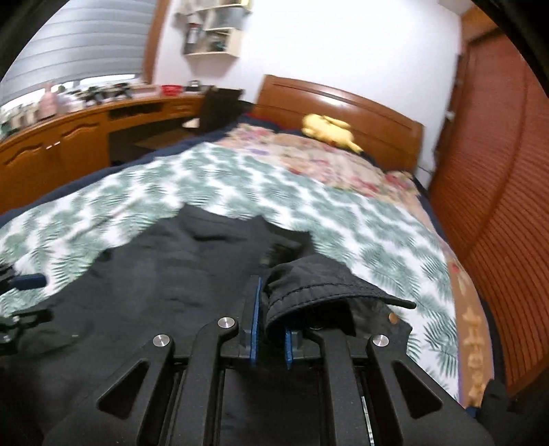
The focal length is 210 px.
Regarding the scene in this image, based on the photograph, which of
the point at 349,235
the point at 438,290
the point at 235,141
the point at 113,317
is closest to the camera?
the point at 113,317

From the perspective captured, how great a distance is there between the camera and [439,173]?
42.25 inches

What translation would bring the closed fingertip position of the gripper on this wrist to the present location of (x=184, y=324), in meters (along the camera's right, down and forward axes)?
(-0.134, 0.115, 0.162)

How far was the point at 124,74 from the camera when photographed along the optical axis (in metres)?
1.085

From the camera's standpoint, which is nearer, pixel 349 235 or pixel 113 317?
pixel 113 317

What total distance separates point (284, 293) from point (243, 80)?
2146mm

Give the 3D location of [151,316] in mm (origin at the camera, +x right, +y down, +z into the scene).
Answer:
(-182, 138, 271)

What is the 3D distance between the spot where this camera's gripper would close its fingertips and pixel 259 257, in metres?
0.323

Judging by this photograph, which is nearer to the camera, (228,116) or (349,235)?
(349,235)

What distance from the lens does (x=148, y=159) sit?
0.791m

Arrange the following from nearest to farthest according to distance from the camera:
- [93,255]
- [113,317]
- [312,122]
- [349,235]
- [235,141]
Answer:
[113,317]
[93,255]
[349,235]
[235,141]
[312,122]

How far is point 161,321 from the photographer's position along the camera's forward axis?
275mm

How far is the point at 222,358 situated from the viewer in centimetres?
6.2

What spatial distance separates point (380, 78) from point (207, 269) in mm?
1892

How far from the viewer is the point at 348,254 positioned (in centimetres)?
52.5

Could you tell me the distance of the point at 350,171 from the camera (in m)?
1.171

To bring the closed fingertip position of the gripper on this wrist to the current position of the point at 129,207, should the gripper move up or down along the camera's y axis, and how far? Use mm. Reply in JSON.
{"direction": "up", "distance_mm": 94}

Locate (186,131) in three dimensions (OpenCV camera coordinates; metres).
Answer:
(-0.645, -0.752, 1.448)

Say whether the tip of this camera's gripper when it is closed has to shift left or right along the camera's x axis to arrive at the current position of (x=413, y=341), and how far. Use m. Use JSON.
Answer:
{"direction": "right", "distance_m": 0.307}

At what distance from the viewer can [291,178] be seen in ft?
2.888

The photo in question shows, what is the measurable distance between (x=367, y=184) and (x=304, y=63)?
1.256 metres

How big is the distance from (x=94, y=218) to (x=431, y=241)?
103.2 cm

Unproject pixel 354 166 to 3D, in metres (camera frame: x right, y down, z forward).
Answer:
(0.553, -0.395, 1.237)

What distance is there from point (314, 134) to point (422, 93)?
109.9cm

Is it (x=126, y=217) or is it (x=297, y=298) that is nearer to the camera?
(x=297, y=298)

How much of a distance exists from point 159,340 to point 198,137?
127.0 centimetres

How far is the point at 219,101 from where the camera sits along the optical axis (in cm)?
117.8
